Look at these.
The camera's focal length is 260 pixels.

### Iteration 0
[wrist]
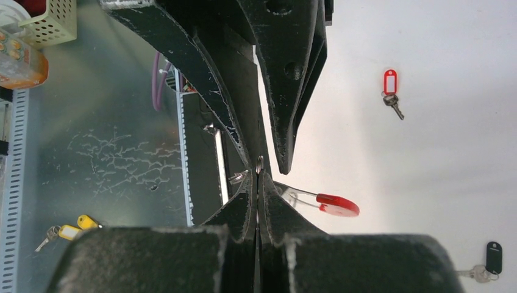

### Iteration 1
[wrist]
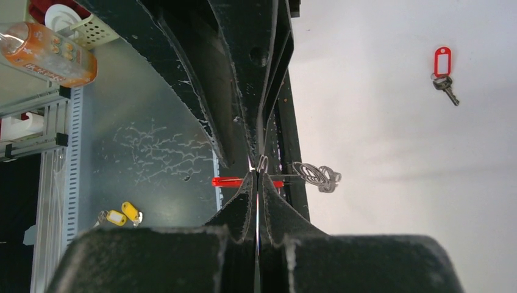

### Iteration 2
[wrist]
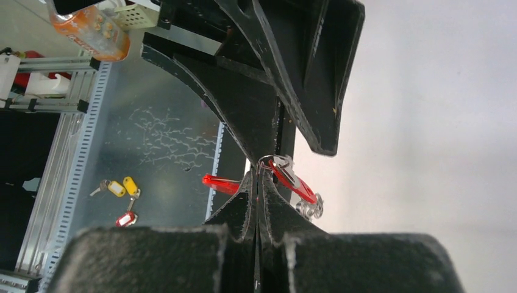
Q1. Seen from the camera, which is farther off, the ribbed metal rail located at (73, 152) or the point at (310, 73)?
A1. The ribbed metal rail located at (73, 152)

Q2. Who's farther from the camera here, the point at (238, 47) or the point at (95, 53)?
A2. The point at (95, 53)

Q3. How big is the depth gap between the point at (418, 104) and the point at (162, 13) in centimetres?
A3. 32.7 centimetres

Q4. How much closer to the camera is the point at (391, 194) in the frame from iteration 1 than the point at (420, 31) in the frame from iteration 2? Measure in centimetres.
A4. 11.3 centimetres

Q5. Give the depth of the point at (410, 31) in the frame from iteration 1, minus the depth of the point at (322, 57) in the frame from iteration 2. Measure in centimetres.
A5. 30.8 centimetres

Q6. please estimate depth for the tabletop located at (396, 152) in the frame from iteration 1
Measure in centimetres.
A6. 41.6 centimetres

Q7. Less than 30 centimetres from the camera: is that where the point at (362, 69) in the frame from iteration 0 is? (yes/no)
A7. No

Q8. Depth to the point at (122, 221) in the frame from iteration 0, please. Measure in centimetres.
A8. 48.3 centimetres

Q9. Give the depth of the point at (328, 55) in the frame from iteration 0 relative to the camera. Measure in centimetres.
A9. 52.0 centimetres

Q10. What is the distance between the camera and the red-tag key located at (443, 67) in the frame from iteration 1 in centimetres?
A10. 41.5 centimetres

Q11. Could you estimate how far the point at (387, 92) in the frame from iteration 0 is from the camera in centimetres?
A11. 48.5 centimetres

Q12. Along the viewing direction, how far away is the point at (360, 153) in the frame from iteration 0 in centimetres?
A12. 47.0 centimetres

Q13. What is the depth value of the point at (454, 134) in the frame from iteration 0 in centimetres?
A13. 45.8 centimetres

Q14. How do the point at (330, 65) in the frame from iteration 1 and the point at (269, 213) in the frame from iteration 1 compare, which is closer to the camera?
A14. The point at (269, 213) in the frame from iteration 1

